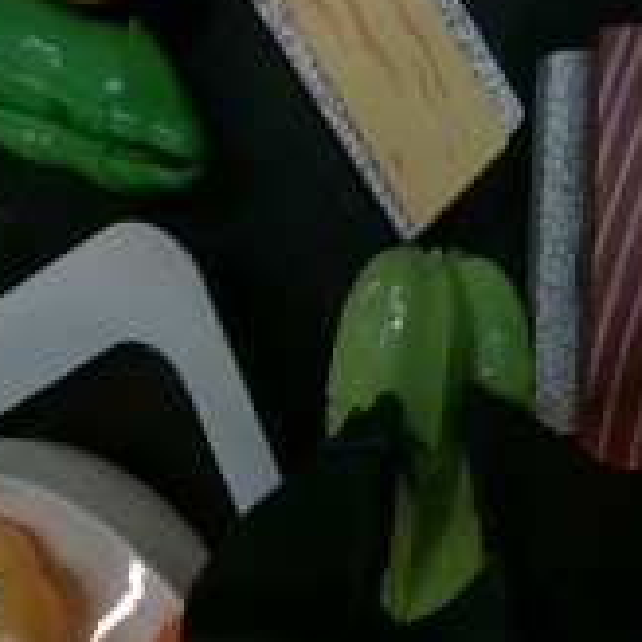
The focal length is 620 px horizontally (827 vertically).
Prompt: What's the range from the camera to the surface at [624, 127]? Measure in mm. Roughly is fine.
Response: about 130 millimeters

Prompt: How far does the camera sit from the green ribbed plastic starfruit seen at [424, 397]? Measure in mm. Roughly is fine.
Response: about 134 millimeters

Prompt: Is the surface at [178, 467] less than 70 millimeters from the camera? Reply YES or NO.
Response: NO

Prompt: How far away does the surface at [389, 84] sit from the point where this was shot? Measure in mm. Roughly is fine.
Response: about 135 millimeters

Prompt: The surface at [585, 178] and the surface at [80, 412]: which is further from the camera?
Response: the surface at [80, 412]

